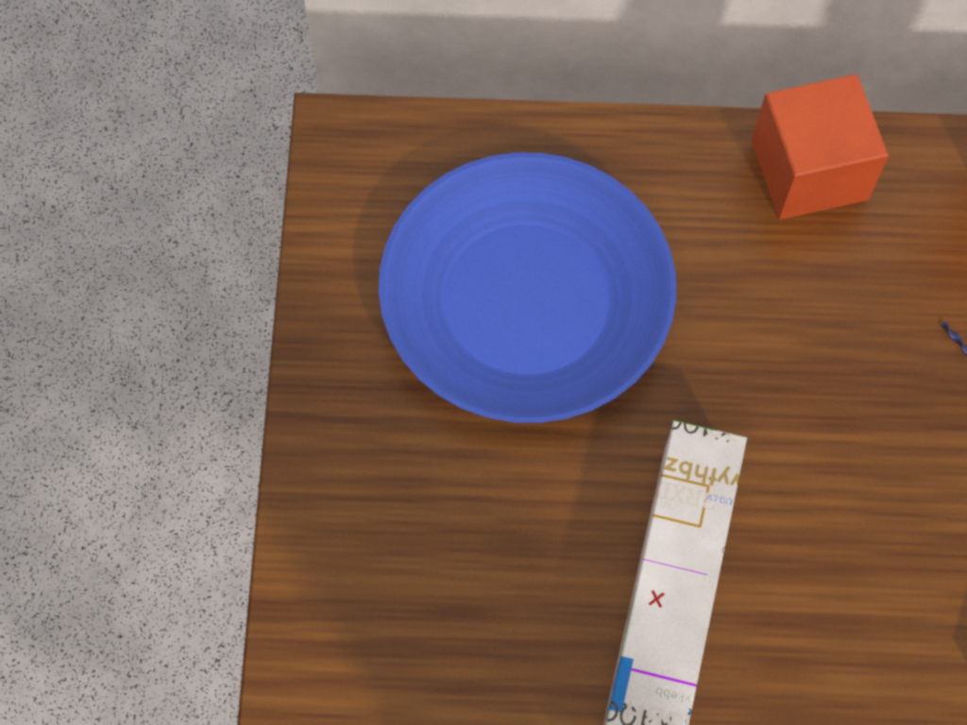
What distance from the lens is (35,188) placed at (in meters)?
1.853

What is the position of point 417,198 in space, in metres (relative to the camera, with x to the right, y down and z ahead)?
(-0.037, -0.091, 0.938)

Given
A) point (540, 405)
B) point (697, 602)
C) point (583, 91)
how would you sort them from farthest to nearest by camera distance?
point (583, 91) → point (540, 405) → point (697, 602)

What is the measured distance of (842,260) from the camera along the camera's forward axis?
95.1 cm

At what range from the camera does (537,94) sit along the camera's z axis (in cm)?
120.6

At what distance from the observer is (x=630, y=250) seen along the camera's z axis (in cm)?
93.8

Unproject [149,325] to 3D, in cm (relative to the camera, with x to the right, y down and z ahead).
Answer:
(-35.6, -4.0, 179.2)

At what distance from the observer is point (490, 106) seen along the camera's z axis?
98.8 cm

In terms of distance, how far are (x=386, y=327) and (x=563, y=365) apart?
0.325ft

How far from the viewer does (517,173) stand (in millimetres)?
950

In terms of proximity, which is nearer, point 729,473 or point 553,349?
point 729,473

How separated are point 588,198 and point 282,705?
1.067 ft

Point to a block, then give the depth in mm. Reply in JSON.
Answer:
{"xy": [819, 146], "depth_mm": 917}

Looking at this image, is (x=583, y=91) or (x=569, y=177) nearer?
(x=569, y=177)

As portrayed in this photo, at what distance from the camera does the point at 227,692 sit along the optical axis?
5.394 feet

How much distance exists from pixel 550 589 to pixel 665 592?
0.073m

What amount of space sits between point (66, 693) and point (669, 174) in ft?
3.118

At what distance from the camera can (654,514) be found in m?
0.845
